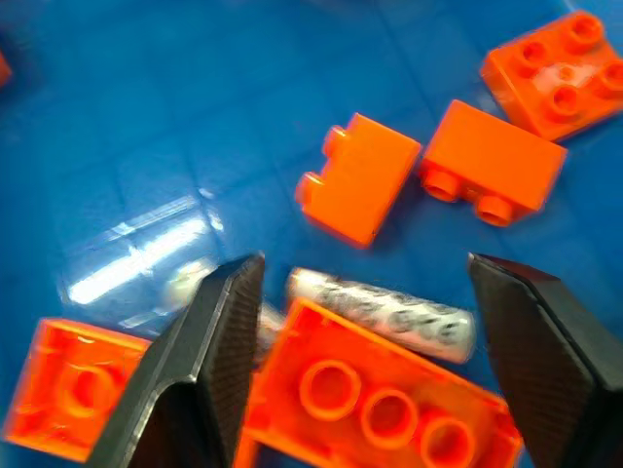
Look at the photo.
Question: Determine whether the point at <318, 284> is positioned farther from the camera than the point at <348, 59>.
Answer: No.

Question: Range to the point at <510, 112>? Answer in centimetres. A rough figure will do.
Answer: 13 cm.

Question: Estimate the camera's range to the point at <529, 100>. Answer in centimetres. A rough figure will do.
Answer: 12 cm.

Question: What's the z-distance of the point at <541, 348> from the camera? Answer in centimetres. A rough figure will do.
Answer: 7 cm.

